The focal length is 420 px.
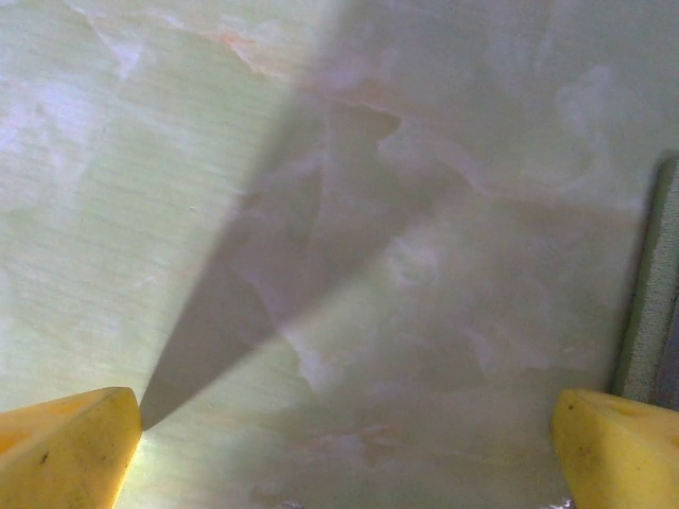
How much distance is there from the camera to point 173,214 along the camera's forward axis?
0.308 feet

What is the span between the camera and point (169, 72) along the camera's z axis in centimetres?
9.3

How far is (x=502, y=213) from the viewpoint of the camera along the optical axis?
93 millimetres

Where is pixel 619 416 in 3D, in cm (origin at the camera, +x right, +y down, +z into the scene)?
(5.1, 2.9, 7.5)

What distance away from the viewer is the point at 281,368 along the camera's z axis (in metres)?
0.095

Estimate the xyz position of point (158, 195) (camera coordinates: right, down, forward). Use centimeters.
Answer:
(-4.1, -1.3, 9.4)

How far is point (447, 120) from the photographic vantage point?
0.092 meters

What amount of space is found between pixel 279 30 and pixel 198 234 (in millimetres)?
49

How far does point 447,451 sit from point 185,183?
8.5 cm

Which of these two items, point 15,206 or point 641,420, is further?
point 15,206

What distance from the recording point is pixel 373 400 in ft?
0.310

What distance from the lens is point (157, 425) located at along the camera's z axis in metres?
0.095

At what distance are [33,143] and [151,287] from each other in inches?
1.66

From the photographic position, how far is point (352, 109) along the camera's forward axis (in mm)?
93

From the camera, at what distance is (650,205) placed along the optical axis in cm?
9.2

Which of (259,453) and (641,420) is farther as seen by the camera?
(259,453)

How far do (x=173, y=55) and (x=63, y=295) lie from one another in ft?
0.197

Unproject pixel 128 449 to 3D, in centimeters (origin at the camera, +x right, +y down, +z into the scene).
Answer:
(-4.6, 4.2, 9.0)

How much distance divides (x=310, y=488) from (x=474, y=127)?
90 millimetres

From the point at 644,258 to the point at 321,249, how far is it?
0.072m
